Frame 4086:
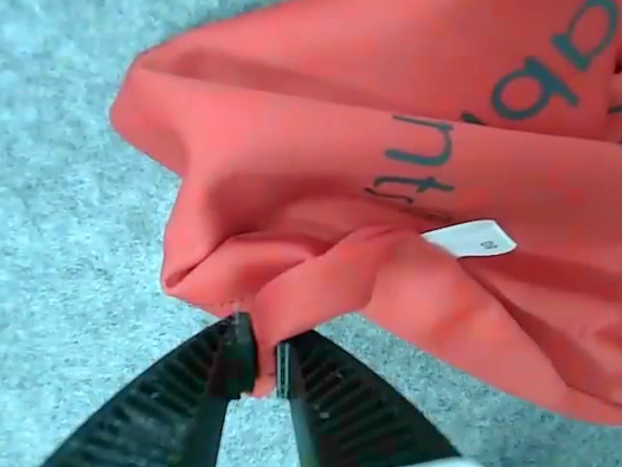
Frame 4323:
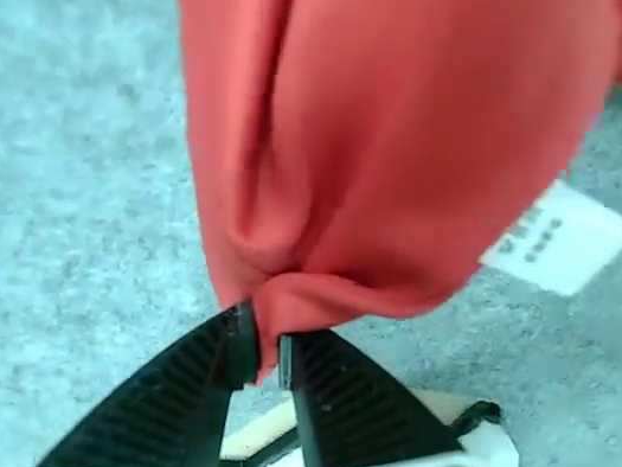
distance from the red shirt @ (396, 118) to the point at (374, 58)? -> 1.4 centimetres
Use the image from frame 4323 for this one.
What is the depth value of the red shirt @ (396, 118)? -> 11.7 centimetres
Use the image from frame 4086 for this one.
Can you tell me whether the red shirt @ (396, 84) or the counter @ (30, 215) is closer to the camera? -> the red shirt
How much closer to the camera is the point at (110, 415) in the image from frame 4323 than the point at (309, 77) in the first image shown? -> 2.6 centimetres
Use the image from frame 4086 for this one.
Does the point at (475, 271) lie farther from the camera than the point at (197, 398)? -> yep
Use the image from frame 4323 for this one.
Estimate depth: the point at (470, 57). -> 11.1 centimetres
